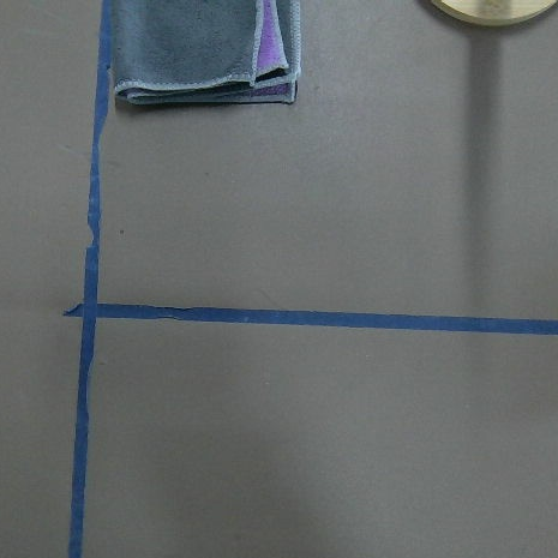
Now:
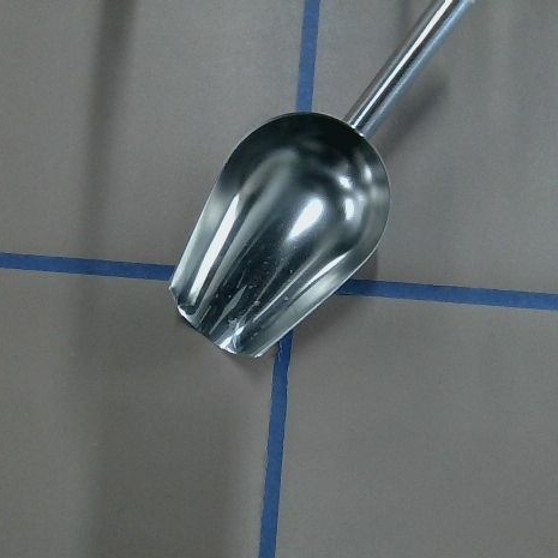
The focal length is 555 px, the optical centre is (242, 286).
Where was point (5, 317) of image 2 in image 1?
[399, 374]
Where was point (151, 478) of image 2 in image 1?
[551, 514]
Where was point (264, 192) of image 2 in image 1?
out of view
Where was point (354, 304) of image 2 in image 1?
out of view
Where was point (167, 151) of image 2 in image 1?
[541, 215]
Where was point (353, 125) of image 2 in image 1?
out of view
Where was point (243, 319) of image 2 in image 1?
out of view
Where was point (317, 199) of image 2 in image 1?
out of view
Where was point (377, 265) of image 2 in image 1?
out of view
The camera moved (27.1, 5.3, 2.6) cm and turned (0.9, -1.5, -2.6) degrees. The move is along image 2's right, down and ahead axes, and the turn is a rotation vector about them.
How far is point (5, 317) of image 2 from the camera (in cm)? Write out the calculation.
Same point in image 1: (399, 374)
Lens distortion: small
With the camera's turn undone = (399, 374) rotated by (-0.9, 1.5, 2.6) degrees = (411, 391)
Parallax in x = 411 - 5 = 406 px
Pixels from centre = 411 - 242 = 169 px
Depth = (focal length · move right - pixels from centre · move ahead) / parallax = (555 · 27.1 - 169 · 2.6) / 406 = (15040.5 - 439.4) / 406 = 14601.1 / 406 = 36.0 cm
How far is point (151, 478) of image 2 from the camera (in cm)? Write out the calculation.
Same point in image 1: (551, 514)
Lens distortion: small
With the camera's turn undone = (551, 514) rotated by (-0.9, 1.5, 2.6) degrees = (561, 542)
Parallax in x = 561 - 151 = 410 px
Pixels from centre = 561 - 242 = 319 px
Depth = (focal length · move right - pixels from centre · move ahead) / parallax = (555 · 27.1 - 319 · 2.6) / 410 = (15040.5 - 829.4) / 410 = 14211.1 / 410 = 34.7 cm
